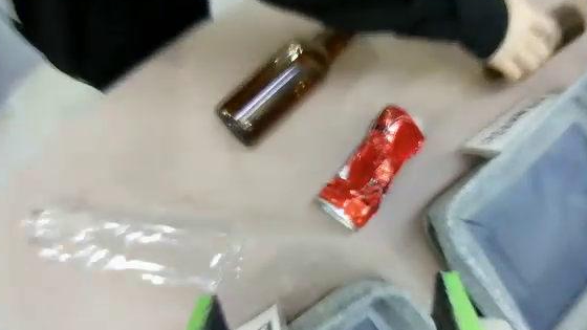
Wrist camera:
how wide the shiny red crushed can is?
4.3 centimeters.
